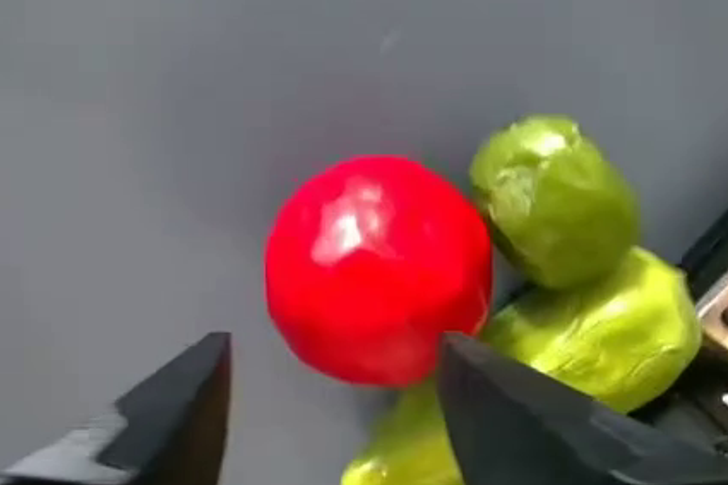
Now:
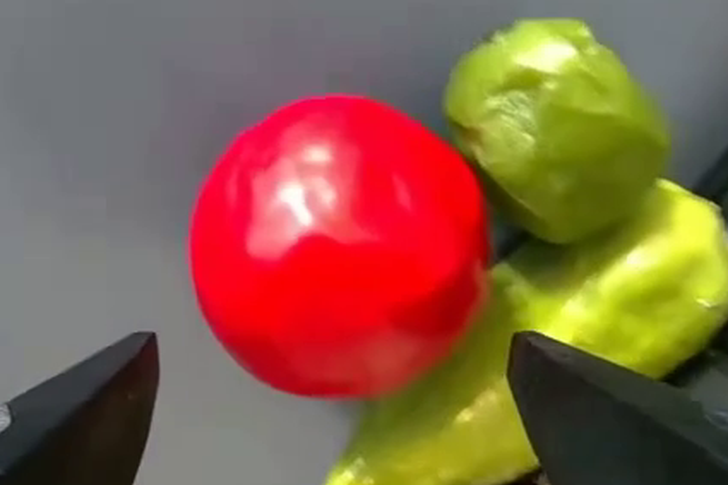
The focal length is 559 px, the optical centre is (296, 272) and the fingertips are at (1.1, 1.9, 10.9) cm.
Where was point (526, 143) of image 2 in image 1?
[525, 204]
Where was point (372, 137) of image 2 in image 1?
[410, 189]
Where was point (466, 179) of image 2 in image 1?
[479, 226]
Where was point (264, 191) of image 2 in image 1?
[330, 216]
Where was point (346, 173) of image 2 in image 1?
[390, 210]
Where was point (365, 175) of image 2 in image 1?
[401, 214]
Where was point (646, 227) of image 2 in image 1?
[623, 281]
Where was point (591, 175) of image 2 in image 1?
[575, 234]
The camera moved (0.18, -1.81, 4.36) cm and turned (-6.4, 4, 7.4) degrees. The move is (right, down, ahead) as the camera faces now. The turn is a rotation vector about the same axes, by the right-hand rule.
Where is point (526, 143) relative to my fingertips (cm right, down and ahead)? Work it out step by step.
Match in image 1: (525, 204)
Lens distortion: small
Without the rotation = (525, 204) rotated by (6.4, -4, -7.4) degrees = (471, 116)
Shift in x = 471 - 526 = -55 px
Pixels from centre = 471 - 296 = 175 px
Depth = (focal length × move right - pixels from centre × move ahead) / shift = (559 × 0.18 - 175 × 4.36) / (-55) = (100.62 - 763) / (-55) = -662.38 / (-55) = 12.0 cm
Right of the camera = (x - centre x) × depth / focal length = (526 - 296) × 12.0 / 559 = 4.9 cm
Down from the camera = (y - centre y) × depth / focal length = (143 - 272) × 12.0 / 559 = -2.8 cm
From the fingertips = (right, down, depth) - fingertips = (4.9, -2.8, 12.0) - (1.1, 1.9, 10.9) = (3.8, -4.7, 1.1) cm
Between the fingers? no
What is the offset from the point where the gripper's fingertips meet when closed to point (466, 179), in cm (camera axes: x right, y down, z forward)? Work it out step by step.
Match in image 1: (479, 226)
Lens distortion: small
Without the rotation = (479, 226) rotated by (6.4, -4, -7.4) degrees = (428, 143)
Shift in x = 428 - 466 = -38 px
Pixels from centre = 428 - 296 = 132 px
Depth = (focal length × move right - pixels from centre × move ahead) / shift = (559 × 0.18 - 132 × 4.36) / (-38) = (100.62 - 575.52) / (-38) = -474.9 / (-38) = 12.5 cm
Right of the camera = (x - centre x) × depth / focal length = (466 - 296) × 12.5 / 559 = 3.8 cm
Down from the camera = (y - centre y) × depth / focal length = (179 - 272) × 12.5 / 559 = -2.1 cm
From the fingertips = (right, down, depth) - fingertips = (3.8, -2.1, 12.5) - (1.1, 1.9, 10.9) = (2.7, -4.0, 1.6) cm
Between the fingers? no
